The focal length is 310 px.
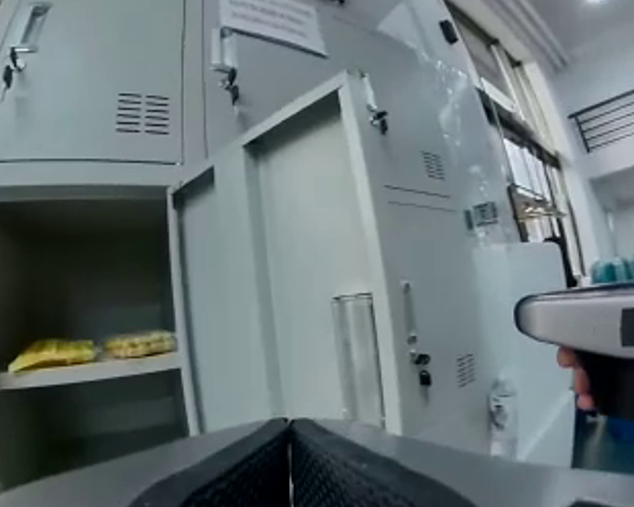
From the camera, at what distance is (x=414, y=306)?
536mm

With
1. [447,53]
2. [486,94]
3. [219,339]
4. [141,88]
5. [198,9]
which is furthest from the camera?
[486,94]

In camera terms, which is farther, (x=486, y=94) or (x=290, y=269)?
(x=486, y=94)

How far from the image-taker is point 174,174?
348mm

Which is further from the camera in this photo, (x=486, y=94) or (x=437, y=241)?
(x=486, y=94)

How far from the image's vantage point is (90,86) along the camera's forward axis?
1.000 ft

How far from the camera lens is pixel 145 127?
33.8cm

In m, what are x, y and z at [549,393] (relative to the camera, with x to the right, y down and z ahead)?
(0.639, 0.369, 0.695)

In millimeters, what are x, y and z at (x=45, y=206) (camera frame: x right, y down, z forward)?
(-338, -64, 302)

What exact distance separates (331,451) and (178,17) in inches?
22.60

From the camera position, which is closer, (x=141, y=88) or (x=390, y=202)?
(x=141, y=88)

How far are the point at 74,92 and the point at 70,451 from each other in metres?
0.630

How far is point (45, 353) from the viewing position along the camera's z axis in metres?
0.275

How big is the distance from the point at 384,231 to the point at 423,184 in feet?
1.602

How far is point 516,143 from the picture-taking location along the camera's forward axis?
10.201 feet

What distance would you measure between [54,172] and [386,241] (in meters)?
0.353

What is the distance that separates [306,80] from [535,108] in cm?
558.0

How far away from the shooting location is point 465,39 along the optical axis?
10.613 feet

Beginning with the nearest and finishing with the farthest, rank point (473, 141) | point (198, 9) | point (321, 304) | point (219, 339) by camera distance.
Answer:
1. point (321, 304)
2. point (219, 339)
3. point (198, 9)
4. point (473, 141)

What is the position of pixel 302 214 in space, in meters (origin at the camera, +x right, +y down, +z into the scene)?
(-0.010, -0.029, 0.229)

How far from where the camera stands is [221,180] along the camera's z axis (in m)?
0.280

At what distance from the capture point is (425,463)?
0.072 m

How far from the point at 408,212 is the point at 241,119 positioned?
34.2 cm
